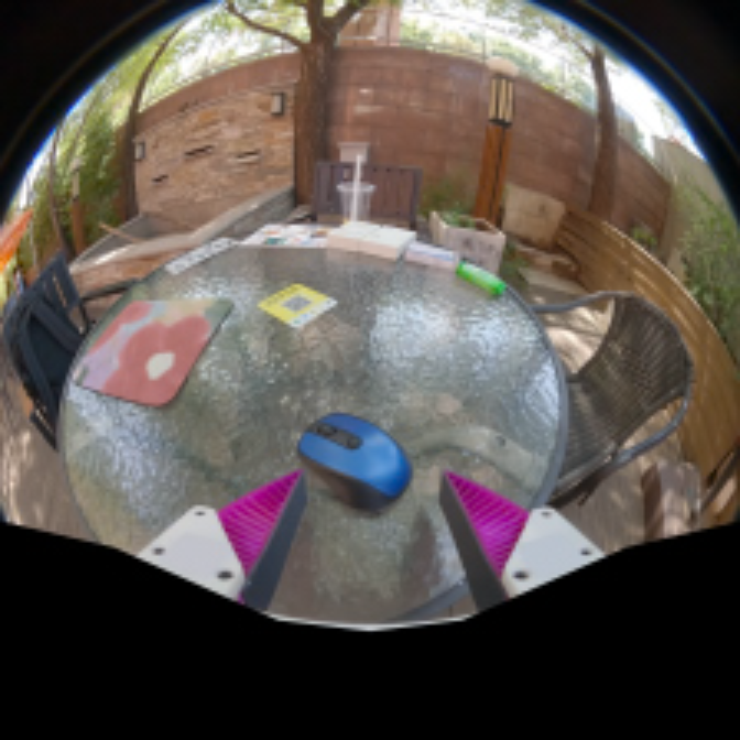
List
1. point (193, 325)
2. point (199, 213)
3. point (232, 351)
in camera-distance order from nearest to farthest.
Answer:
point (232, 351), point (193, 325), point (199, 213)

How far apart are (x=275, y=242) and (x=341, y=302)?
29.1cm

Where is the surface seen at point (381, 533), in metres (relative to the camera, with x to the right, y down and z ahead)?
(0.008, 0.120, 0.188)

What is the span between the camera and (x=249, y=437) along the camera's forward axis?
237 mm

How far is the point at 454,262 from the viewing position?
0.503 metres

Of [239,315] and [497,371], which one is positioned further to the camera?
[239,315]

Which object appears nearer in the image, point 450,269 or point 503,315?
point 503,315

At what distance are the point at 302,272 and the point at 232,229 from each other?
1709 mm

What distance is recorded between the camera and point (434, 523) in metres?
0.194

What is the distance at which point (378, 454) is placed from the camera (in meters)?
0.202

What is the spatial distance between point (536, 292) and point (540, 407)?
92.87 inches

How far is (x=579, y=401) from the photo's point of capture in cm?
77.4

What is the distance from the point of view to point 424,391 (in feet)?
0.957

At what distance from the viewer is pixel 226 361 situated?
0.992 ft

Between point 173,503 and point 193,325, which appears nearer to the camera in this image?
point 173,503

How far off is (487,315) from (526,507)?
0.287 meters

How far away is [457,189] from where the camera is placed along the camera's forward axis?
2.789 m

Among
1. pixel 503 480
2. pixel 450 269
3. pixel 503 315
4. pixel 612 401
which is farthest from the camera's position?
pixel 612 401

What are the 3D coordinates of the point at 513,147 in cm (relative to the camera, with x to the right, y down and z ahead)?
(167.0, -259.0, 225.3)

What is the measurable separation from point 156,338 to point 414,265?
44.7cm

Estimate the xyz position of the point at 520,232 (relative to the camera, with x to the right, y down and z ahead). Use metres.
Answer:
(1.802, -1.638, 2.854)

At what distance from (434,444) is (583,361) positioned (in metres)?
1.927

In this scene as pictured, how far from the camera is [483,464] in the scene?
0.767ft
